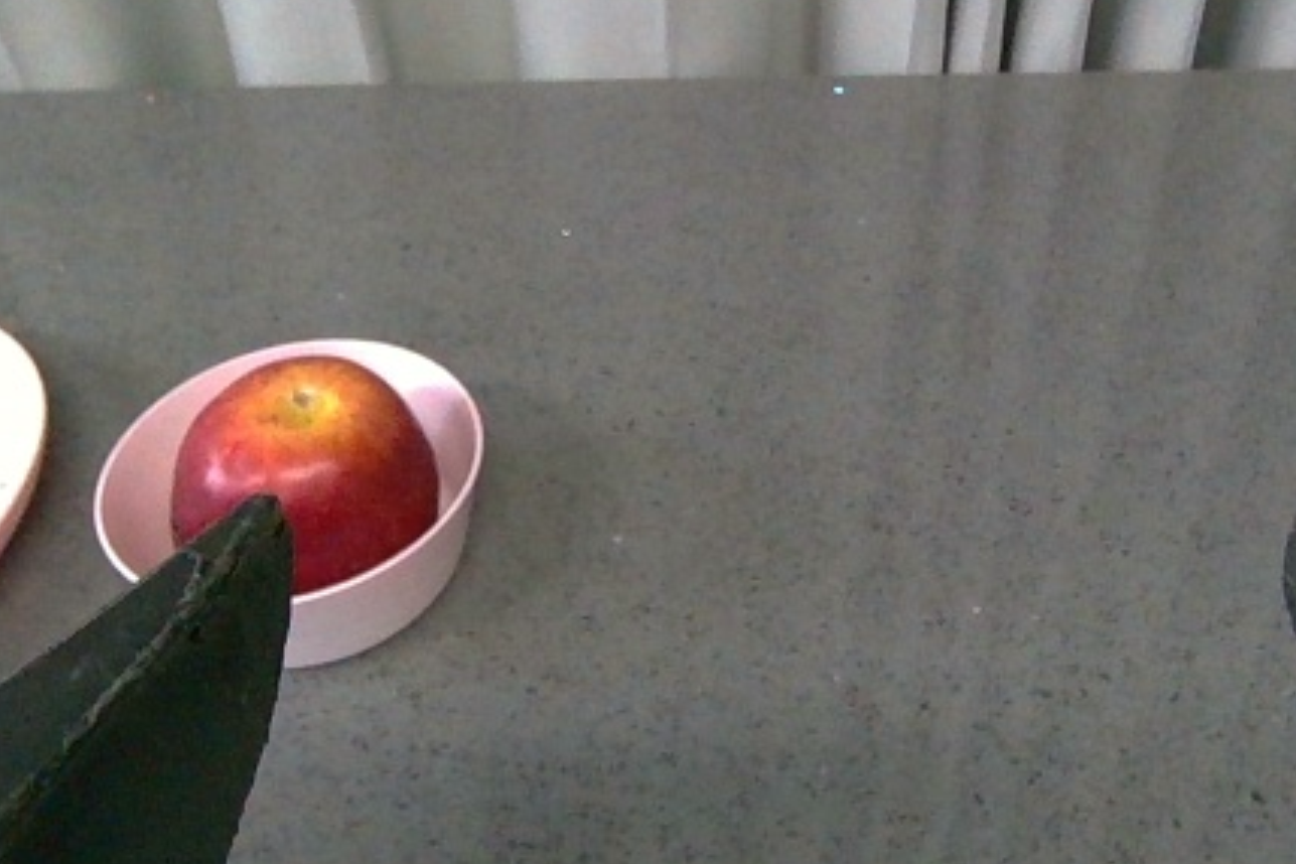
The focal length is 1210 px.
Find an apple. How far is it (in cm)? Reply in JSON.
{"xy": [315, 433], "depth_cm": 34.9}
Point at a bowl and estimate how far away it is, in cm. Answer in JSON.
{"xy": [342, 620], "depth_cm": 35.3}
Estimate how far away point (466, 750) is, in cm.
34.2
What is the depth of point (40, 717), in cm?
7.2
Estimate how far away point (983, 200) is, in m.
0.604
